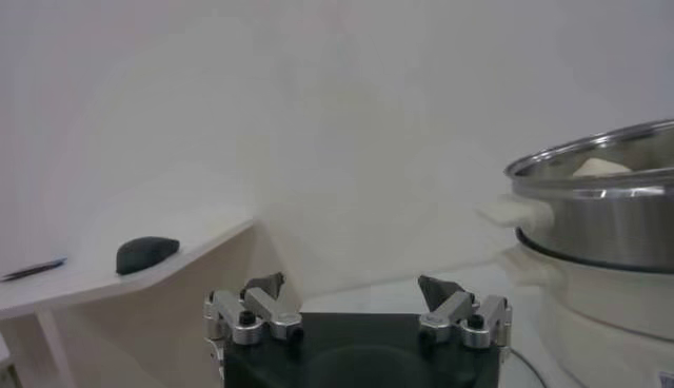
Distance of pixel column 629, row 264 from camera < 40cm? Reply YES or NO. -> YES
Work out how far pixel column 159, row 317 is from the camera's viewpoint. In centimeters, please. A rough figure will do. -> About 86cm
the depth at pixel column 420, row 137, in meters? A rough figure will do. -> About 0.67m
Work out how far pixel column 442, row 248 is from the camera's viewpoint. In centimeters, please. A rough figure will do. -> About 70cm
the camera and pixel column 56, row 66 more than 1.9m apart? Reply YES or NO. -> NO
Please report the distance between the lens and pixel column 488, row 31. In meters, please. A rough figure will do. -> About 0.61m
